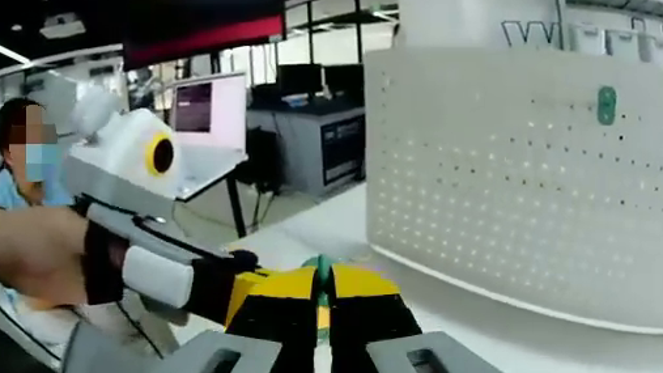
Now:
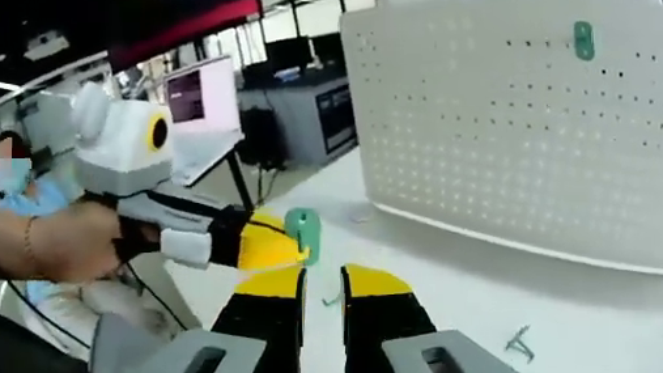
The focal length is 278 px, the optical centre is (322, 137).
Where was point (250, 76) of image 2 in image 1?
[259, 96]
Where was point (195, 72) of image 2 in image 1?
[207, 84]
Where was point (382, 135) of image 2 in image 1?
[392, 178]
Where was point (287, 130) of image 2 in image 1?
[288, 155]
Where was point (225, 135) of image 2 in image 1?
[228, 154]
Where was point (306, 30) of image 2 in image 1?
[320, 58]
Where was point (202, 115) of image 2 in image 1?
[207, 129]
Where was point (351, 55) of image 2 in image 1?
[371, 93]
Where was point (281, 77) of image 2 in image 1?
[289, 102]
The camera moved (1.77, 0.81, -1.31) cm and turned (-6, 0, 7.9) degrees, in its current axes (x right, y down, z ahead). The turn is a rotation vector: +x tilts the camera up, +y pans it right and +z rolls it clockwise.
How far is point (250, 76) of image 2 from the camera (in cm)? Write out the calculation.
Match in image 1: (259, 96)
Lens distortion: small
Corrected for the turn = (259, 96) rotated by (6, 0, -7.9) degrees = (251, 75)
Shift in x = 251 − 250 = 1 px, too small to triangulate
Depth ≈ 299.4 cm
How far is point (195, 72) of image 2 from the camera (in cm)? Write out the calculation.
Match in image 1: (207, 84)
Lens distortion: too large to triangulate
Depth ≈ 79.7 cm
